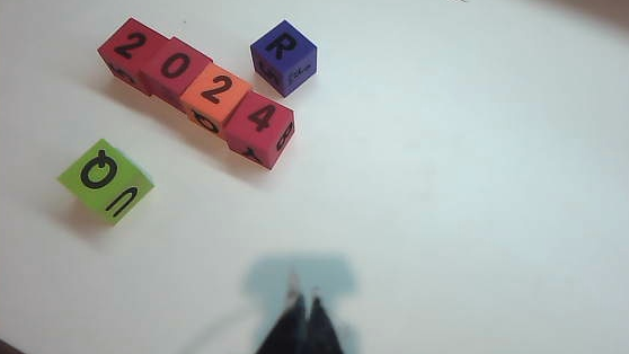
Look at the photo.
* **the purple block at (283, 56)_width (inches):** 2.7
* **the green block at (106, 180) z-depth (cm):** 46.1
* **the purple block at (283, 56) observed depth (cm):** 53.6
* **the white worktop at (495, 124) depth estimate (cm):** 57.7
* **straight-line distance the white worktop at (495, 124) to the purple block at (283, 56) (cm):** 24.7
